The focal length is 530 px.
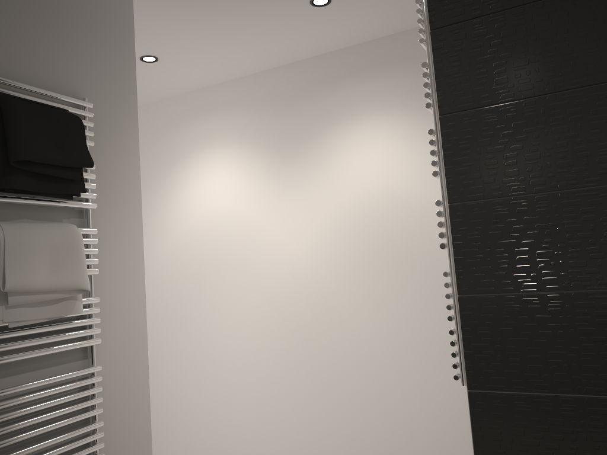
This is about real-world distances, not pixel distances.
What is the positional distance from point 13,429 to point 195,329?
81.8 inches

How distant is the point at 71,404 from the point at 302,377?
1.67 metres

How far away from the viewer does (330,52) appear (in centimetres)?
319

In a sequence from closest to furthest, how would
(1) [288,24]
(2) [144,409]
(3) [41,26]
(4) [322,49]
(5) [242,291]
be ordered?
(3) [41,26] → (2) [144,409] → (1) [288,24] → (4) [322,49] → (5) [242,291]

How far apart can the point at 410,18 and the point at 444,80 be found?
134cm

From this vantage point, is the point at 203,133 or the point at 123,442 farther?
the point at 203,133

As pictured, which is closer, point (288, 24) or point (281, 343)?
point (288, 24)

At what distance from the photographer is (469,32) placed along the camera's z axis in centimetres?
162

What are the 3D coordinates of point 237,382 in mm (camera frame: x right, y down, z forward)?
(-420, 1105, 3369)

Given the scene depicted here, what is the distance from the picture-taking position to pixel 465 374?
157cm

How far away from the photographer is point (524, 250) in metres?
1.51

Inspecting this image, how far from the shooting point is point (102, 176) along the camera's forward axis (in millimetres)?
1927

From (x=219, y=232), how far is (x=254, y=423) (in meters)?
1.24

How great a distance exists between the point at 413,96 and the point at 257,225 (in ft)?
4.08

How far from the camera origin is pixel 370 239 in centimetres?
300

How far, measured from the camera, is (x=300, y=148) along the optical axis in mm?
3249

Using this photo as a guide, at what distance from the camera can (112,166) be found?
77.6 inches

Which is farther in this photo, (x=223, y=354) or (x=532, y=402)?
(x=223, y=354)

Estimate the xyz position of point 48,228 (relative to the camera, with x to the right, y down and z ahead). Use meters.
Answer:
(-0.79, 0.06, 1.63)

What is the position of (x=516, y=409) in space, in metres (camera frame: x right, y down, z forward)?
(0.61, 0.57, 1.49)

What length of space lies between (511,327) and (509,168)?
46 centimetres

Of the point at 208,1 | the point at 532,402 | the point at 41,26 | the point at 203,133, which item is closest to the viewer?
the point at 532,402

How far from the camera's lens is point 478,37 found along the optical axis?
5.27 ft
